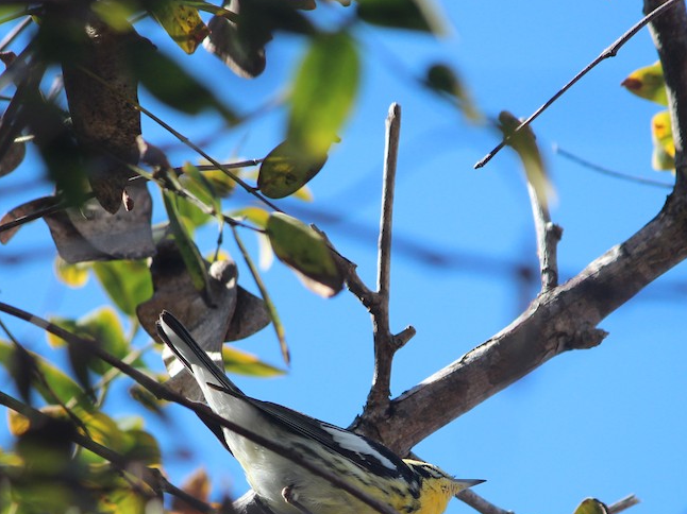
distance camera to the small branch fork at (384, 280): 44.5 centimetres
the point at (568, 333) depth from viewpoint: 43.5 centimetres
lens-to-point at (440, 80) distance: 27.0 centimetres
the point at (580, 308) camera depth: 43.6 centimetres
